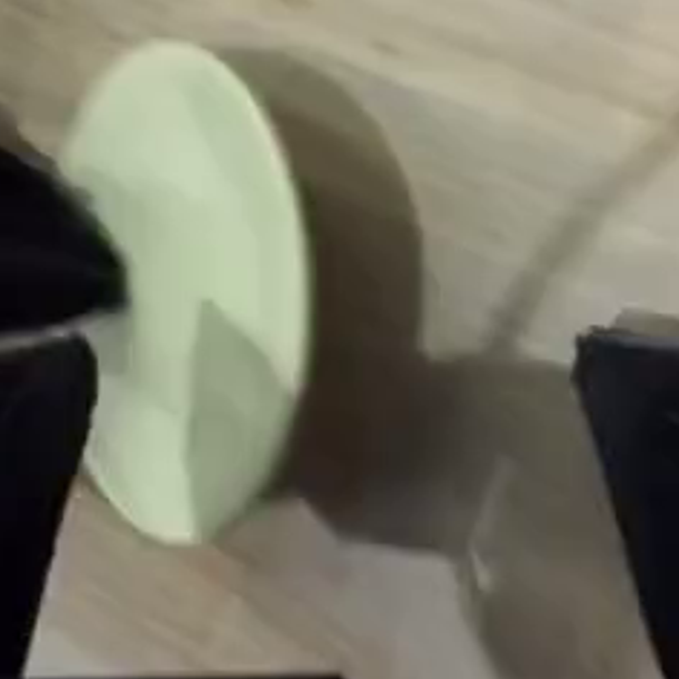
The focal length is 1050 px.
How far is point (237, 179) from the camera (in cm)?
23.2
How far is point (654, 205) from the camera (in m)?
0.21
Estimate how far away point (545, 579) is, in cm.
23.3
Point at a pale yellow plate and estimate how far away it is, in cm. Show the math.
Position in the image: (174, 159)
Edge pixels: (170, 45), (213, 532)
Apparent size = sqrt((213 - 170)**2 + (532 - 45)**2) = 489 px
True size ~ 11.4 cm
Depth = focal length * true size / apparent size = 1050 * 11.4 / 489 = 24.5 cm
